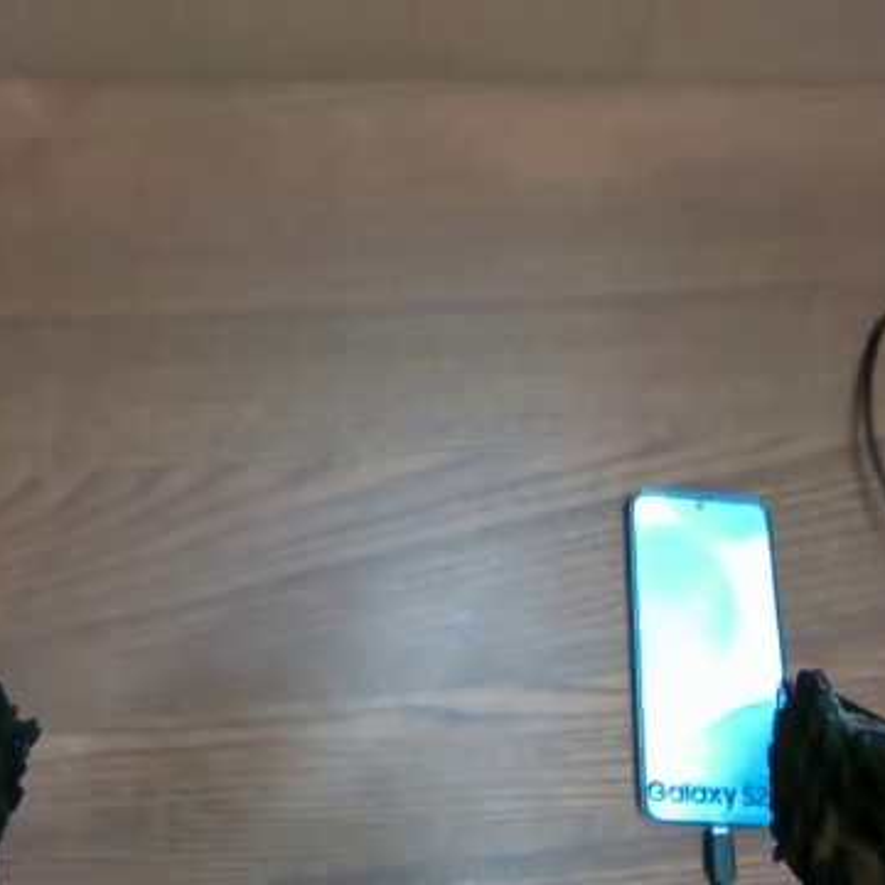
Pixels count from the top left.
Prompt: The phone seen at (704,561) sideways from the fingers: how far?
Response: Right 151 mm

Prompt: What's the approach distance from the fingertips to the phone seen at (704,561)?
Response: 269 mm

